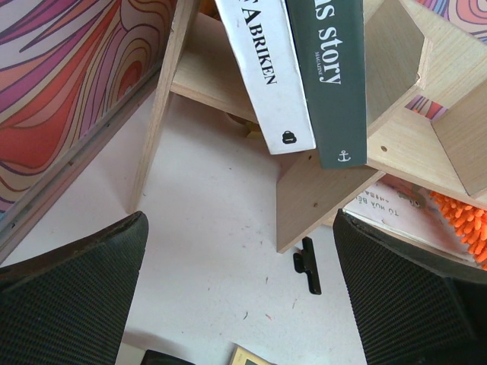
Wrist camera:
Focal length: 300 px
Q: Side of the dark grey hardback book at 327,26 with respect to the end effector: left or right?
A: Right.
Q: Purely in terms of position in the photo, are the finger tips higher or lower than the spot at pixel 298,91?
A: Lower.
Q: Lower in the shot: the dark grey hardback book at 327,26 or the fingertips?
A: The fingertips.
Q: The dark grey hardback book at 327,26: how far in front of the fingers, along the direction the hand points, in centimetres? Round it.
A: Approx. 9 cm.
